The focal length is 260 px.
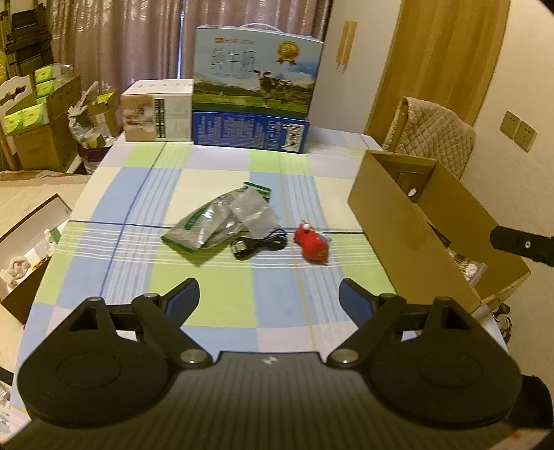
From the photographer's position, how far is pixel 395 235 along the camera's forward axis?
1.237ft

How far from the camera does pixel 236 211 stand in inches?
15.93

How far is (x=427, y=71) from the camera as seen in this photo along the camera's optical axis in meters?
0.653

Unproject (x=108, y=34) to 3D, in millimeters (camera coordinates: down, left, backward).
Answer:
(-1144, 999, -1046)

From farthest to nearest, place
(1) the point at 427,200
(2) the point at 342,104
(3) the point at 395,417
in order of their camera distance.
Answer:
1. (2) the point at 342,104
2. (1) the point at 427,200
3. (3) the point at 395,417

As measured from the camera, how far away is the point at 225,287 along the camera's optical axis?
0.348 m

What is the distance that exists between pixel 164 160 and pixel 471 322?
0.592 metres

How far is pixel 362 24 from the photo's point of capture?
77.8 cm

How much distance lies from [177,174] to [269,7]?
1.265 metres

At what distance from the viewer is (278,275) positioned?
0.378 m

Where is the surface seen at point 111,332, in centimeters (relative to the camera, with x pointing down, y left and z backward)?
(3.4, 4.8, -6.2)

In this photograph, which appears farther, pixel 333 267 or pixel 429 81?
pixel 429 81

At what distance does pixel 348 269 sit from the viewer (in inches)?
15.92

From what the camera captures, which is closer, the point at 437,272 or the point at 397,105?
the point at 437,272

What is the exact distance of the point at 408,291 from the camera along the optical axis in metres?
0.346

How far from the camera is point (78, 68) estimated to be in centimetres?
113.9

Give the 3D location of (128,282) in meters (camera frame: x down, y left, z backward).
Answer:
(0.089, 0.200, -0.322)

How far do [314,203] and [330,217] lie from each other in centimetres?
4.6

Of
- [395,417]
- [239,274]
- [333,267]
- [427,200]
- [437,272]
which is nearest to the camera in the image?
[395,417]

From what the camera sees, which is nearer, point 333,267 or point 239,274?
point 239,274

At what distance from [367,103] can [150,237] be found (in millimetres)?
816

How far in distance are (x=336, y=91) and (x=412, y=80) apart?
0.477 metres

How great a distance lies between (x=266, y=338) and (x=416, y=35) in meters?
0.914
